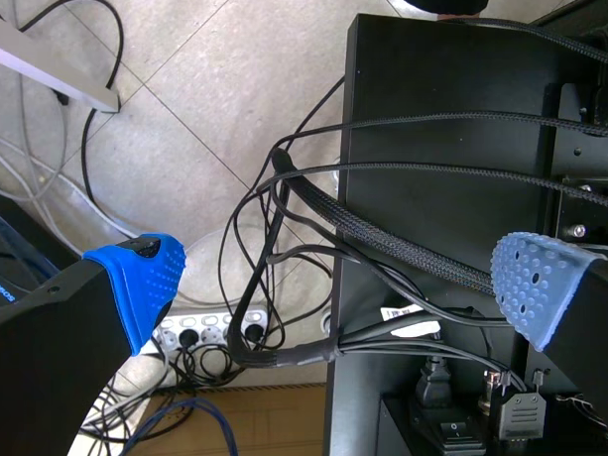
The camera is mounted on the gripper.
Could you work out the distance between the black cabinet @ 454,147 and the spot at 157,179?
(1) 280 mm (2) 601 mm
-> 2
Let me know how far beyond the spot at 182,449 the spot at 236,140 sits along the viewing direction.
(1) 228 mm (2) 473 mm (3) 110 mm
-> 3
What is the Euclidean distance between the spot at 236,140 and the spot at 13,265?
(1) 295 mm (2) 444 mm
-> 2
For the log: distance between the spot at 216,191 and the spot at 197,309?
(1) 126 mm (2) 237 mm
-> 2
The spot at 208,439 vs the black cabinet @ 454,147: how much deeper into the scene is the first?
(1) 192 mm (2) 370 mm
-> 2
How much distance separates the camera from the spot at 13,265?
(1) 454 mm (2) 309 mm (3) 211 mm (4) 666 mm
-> 4
